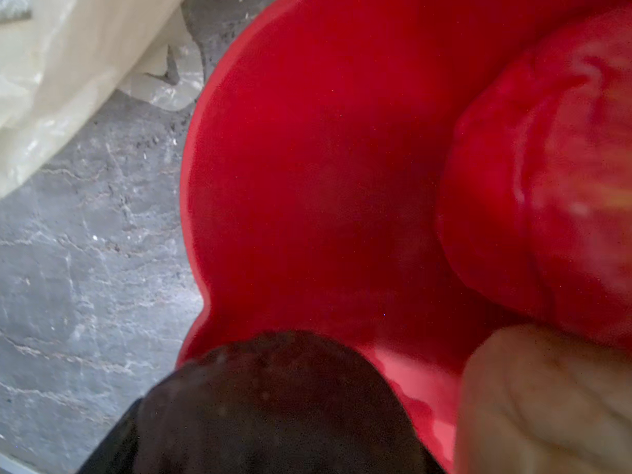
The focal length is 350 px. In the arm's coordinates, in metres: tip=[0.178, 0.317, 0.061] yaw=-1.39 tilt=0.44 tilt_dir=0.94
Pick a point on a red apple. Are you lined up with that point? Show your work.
Red apple: pixel (623, 176)
Spot straight below the gripper: (301, 327)
Offset right in the picture: about 0.064 m
Offset up in the picture: about 0.061 m
Picture right, in the arm's axes = (cos(yaw), sin(yaw)) = (cos(-1.39), sin(-1.39)) = (0.180, -0.984)
Picture up, in the arm's axes = (-sin(yaw), cos(yaw)) = (0.984, 0.180)
Move = offset right * picture right + offset up * picture up = 0.064 * (0.180, -0.984) + 0.061 * (0.984, 0.180) = (0.072, -0.052) m
Goal = tip + move = (0.178, 0.317) + (0.072, -0.052) = (0.250, 0.265) m
Distance to move = sqrt(0.072^2 + (-0.052)^2) = 0.089 m
Lined up (within 0.02 m)? 0.089 >= 0.02, so no
